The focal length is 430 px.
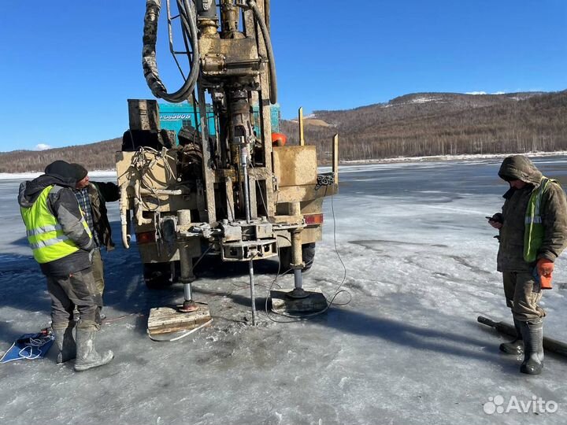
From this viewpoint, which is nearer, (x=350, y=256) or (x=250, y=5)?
(x=250, y=5)

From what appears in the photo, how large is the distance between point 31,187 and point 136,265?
353cm

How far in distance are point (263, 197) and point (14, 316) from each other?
3072 millimetres

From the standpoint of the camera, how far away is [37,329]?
437 centimetres

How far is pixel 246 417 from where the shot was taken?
9.02 ft

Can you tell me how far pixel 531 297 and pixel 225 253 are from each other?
8.22 feet

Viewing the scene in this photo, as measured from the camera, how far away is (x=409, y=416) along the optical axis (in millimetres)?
2691

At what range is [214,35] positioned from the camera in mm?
3875

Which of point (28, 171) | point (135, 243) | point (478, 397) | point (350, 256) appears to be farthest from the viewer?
point (28, 171)

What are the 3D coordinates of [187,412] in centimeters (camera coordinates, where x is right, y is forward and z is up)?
(-64, 282, -133)

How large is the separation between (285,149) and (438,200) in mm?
9529

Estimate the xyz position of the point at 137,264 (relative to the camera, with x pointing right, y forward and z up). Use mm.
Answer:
(-2311, 6730, -828)

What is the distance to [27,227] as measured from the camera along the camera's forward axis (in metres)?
3.47

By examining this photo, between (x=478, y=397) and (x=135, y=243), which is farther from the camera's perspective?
(x=135, y=243)

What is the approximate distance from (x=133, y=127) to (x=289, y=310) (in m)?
3.25

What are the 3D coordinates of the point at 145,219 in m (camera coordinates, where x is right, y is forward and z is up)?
(-1.43, 4.39, -0.07)

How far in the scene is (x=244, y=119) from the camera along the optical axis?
4027 millimetres

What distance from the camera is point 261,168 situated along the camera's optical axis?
4.30 meters

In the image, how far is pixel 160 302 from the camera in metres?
5.02

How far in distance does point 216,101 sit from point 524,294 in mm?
3217

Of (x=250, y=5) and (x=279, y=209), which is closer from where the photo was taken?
(x=250, y=5)

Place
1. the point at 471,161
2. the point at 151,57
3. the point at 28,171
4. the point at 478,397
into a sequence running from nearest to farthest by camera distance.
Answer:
the point at 478,397 → the point at 151,57 → the point at 471,161 → the point at 28,171

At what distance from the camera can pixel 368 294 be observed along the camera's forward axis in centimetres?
496
